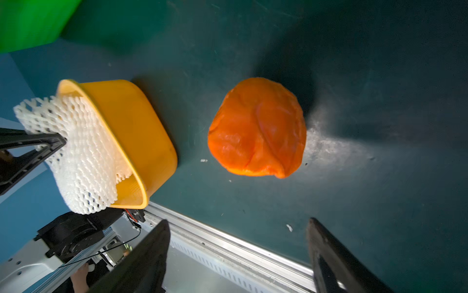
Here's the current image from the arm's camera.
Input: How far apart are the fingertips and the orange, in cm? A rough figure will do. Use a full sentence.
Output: Right now, the orange is 6 centimeters from the gripper tips.
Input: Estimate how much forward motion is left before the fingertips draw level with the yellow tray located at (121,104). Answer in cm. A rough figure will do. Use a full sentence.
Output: In the pointing direction, the distance still to close between the jaws and the yellow tray is 12 centimeters.
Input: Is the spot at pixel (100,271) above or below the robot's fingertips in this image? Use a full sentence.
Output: The spot at pixel (100,271) appears below the robot's fingertips in the image.
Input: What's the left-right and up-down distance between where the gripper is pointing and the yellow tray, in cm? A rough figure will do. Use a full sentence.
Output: To line the gripper up with the yellow tray, it should move 13 centimeters left and 4 centimeters up.
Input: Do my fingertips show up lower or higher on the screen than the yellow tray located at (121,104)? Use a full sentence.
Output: In the picture, the fingertips appear lower than the yellow tray located at (121,104).
